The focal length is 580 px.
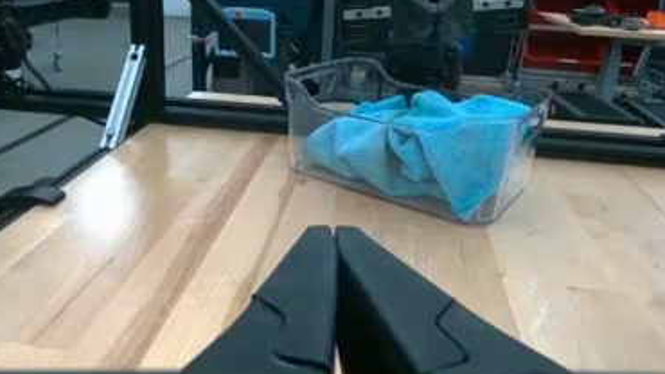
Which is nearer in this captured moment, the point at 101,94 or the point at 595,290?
the point at 595,290

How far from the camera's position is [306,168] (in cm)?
63.5

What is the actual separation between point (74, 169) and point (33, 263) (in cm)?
19.7

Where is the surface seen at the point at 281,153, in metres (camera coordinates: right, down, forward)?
(-0.063, -0.040, 0.688)

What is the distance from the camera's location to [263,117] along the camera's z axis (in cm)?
76.7

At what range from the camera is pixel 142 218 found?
1.686ft

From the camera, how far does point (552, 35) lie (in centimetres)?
346.1

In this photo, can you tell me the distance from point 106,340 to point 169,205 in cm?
19.6

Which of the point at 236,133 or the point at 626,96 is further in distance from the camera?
the point at 626,96

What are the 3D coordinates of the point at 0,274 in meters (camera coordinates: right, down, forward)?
(-0.248, 0.065, 0.417)

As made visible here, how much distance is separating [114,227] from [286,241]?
152 mm

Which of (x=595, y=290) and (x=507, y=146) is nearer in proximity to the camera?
(x=595, y=290)

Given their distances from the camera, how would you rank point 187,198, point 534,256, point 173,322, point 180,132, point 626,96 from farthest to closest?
point 626,96 > point 180,132 > point 187,198 > point 534,256 > point 173,322

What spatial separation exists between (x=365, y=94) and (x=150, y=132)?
0.926ft

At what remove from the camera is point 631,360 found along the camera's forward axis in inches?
15.29

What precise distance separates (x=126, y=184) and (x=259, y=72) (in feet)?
0.799

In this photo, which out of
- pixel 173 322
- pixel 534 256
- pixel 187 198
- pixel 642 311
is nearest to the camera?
pixel 173 322

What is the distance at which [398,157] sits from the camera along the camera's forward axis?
56.3 centimetres

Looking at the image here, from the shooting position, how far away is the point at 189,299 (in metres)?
0.408

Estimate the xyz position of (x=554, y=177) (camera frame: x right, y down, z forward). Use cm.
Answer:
(24.6, -1.3, 67.3)

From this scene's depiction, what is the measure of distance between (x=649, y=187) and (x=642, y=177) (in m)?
0.031

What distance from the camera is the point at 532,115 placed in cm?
54.9

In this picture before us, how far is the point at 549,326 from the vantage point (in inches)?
16.34
